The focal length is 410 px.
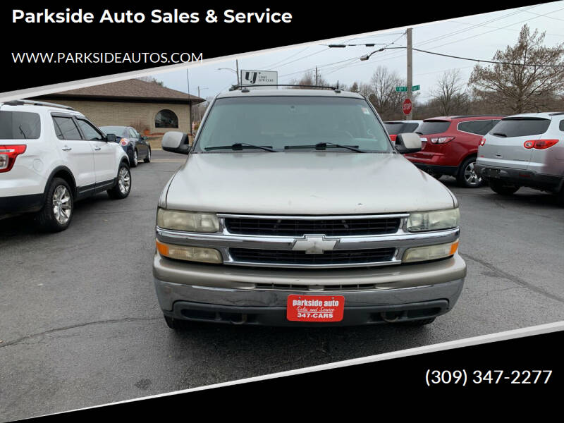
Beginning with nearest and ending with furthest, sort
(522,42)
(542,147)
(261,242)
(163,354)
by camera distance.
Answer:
(261,242) → (163,354) → (542,147) → (522,42)

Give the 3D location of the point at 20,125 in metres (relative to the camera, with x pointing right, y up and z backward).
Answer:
(-3.39, 1.12, -5.32)

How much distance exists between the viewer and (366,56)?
23.8 meters

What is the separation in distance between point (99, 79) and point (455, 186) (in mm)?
10548

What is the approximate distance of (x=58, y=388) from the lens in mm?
2428

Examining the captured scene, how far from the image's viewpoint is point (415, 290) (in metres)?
2.38

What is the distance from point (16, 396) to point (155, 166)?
46.1ft

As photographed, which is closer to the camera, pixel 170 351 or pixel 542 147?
pixel 170 351

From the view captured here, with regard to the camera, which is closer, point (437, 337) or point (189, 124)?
point (437, 337)

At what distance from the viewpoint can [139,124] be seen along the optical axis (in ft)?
96.2

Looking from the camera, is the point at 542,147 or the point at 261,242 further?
the point at 542,147

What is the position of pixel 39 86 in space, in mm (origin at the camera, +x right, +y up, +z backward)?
(-5274, 2717, -8891)

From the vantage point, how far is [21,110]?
5.40 metres

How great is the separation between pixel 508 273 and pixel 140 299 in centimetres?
375

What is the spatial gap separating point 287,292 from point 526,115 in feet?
26.2

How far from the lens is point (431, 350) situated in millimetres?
2814

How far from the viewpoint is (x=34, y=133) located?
5.50 metres

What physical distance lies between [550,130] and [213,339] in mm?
7637

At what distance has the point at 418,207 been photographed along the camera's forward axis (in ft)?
7.98

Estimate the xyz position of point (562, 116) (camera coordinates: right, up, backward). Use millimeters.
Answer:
(5305, 1790, -7730)

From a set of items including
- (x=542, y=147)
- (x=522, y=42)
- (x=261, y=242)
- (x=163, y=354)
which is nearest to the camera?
(x=261, y=242)

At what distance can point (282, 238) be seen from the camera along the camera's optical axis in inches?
91.5

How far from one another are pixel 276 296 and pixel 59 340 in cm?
178
